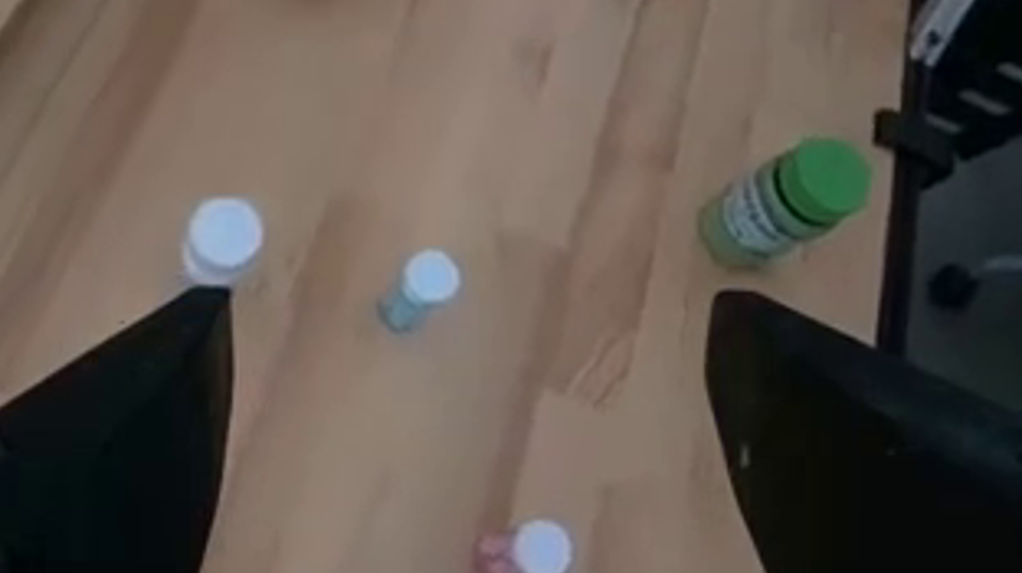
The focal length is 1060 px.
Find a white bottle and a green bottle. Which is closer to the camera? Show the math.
White bottle: pixel (427, 286), depth ≈ 50.6 cm
Green bottle: pixel (797, 198), depth ≈ 55.7 cm
Compare the depths: 50.6 < 55.7
Closer: white bottle
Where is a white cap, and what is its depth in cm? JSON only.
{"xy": [542, 551], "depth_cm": 47.2}
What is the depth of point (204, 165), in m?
0.56
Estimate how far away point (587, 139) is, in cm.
63.9
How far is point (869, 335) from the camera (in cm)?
64.0
